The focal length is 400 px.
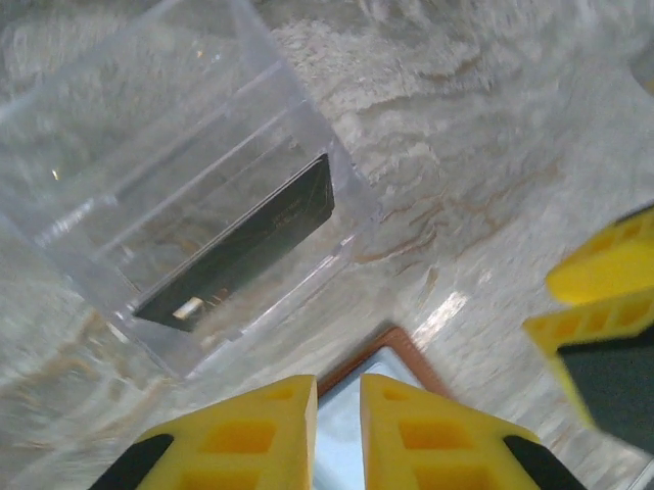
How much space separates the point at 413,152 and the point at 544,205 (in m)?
0.09

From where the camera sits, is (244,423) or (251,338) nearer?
(244,423)

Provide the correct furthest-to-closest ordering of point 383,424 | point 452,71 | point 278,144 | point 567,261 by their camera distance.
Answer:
point 452,71 → point 278,144 → point 567,261 → point 383,424

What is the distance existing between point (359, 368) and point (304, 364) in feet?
0.09

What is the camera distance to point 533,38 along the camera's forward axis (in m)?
0.23

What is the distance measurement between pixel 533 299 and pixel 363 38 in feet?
0.57

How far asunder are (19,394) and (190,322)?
0.08 meters

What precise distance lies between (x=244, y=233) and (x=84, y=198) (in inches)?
3.30

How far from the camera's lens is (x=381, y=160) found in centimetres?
20.8

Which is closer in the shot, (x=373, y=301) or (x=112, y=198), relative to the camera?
(x=112, y=198)

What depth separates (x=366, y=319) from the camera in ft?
0.69

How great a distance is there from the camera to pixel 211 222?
0.620 ft

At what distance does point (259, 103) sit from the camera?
7.58 inches

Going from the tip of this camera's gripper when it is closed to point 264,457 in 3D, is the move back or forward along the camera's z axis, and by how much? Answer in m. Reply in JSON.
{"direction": "back", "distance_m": 0.035}

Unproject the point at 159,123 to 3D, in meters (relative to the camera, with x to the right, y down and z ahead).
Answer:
(-0.079, -0.056, 0.182)

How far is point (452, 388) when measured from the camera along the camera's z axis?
223mm

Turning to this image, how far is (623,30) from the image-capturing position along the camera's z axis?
0.24 meters

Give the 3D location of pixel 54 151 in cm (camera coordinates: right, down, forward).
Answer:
(-12.1, -4.1, 17.3)

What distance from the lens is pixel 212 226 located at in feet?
0.62

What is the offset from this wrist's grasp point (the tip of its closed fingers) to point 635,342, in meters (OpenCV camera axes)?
(0.079, -0.009, 0.012)

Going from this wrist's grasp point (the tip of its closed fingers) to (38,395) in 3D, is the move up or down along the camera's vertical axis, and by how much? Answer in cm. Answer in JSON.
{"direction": "down", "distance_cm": 3.1}

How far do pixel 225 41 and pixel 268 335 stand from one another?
0.467ft

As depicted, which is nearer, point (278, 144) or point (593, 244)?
point (593, 244)

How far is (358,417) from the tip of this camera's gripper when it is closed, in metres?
0.12

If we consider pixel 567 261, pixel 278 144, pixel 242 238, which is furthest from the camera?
pixel 278 144

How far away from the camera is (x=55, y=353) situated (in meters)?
0.18

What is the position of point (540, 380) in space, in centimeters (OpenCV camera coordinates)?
(12.4, 8.0, 23.6)
